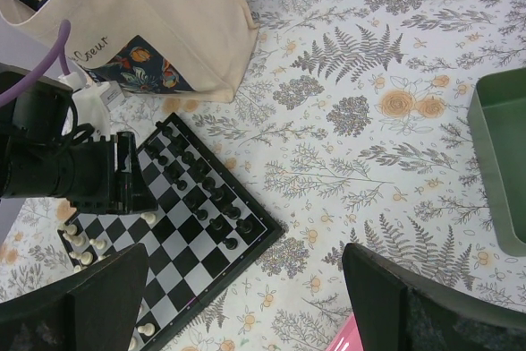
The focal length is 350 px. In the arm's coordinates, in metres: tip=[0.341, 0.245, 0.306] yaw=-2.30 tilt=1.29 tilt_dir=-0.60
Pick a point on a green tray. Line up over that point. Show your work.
Green tray: pixel (498, 115)
Where the gripper would land: (346, 317)
Error right in the image ≈ 0.196 m
Error up in the image ≈ 0.211 m
Image right, in the arm's axes = (cos(yaw), sin(yaw)) = (cos(-2.30), sin(-2.30)) = (-0.666, -0.746)
Image up, in the arm's axes = (-sin(yaw), cos(yaw)) = (0.746, -0.666)
Move = error right × image right + error up × image up = 0.196 × (-0.666, -0.746) + 0.211 × (0.746, -0.666) = (0.027, -0.287) m
New position = tip + move = (0.341, 0.245) + (0.027, -0.287) = (0.368, -0.042) m
Length of the move = √(0.027² + (-0.287)²) = 0.288 m
Already lined up (within 0.02 m)? 0.288 ≥ 0.02, so no
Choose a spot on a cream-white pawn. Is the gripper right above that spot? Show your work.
Cream-white pawn: pixel (148, 329)
Where the gripper would land: (346, 317)
Error right in the image ≈ -0.252 m
Error up in the image ≈ -0.008 m
Image right, in the arm's axes = (cos(yaw), sin(yaw)) = (cos(-2.30), sin(-2.30)) = (-0.666, -0.746)
Image up, in the arm's axes = (-sin(yaw), cos(yaw)) = (0.746, -0.666)
Move = error right × image right + error up × image up = -0.252 × (-0.666, -0.746) + (-0.008) × (0.746, -0.666) = (0.162, 0.193) m
New position = tip + move = (0.341, 0.245) + (0.162, 0.193) = (0.503, 0.438) m
Length of the move = √(0.162² + 0.193²) = 0.252 m
Lined up (within 0.02 m)? 0.252 ≥ 0.02, so no
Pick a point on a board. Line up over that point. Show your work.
Board: pixel (194, 267)
Where the gripper would land: (346, 317)
Error right in the image ≈ -0.187 m
Error up in the image ≈ 0.070 m
Image right, in the arm's axes = (cos(yaw), sin(yaw)) = (cos(-2.30), sin(-2.30)) = (-0.666, -0.746)
Image up, in the arm's axes = (-sin(yaw), cos(yaw)) = (0.746, -0.666)
Move = error right × image right + error up × image up = -0.187 × (-0.666, -0.746) + 0.070 × (0.746, -0.666) = (0.177, 0.093) m
New position = tip + move = (0.341, 0.245) + (0.177, 0.093) = (0.518, 0.338) m
Length of the move = √(0.177² + 0.093²) = 0.200 m
Already lined up (within 0.02 m)? 0.200 ≥ 0.02, so no
